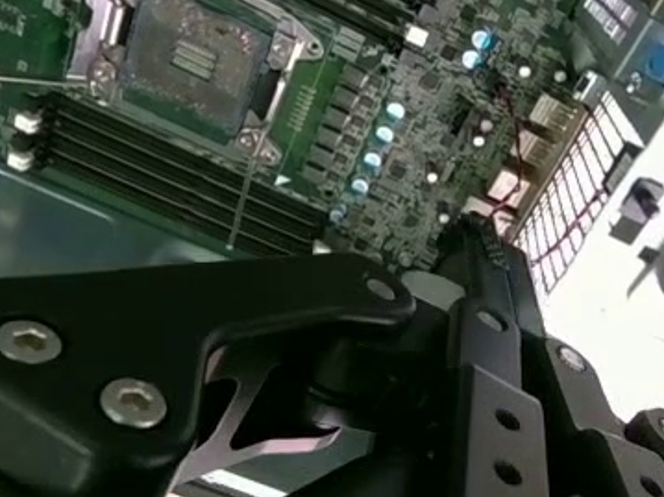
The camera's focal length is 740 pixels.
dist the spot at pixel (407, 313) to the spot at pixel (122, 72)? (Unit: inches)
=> Approximately 11.0 in.
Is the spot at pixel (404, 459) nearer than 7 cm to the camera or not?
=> No.
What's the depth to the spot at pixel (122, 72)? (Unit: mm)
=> Around 357 mm.
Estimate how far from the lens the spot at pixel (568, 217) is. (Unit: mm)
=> Estimated at 251 mm.
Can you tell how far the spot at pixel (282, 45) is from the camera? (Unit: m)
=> It's 0.340 m away.
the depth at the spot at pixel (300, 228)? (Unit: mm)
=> The depth is 382 mm.
